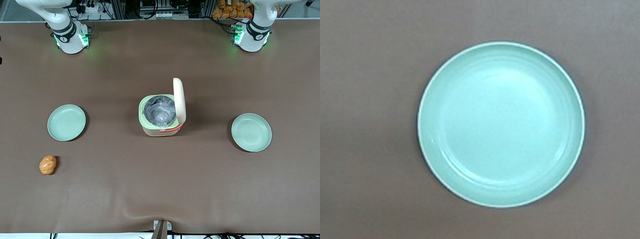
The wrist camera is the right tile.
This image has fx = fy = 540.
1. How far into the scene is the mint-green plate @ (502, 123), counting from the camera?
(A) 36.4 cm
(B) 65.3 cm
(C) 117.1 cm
(B) 65.3 cm
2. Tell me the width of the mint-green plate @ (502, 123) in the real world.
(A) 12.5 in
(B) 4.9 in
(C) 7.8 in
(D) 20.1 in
(C) 7.8 in
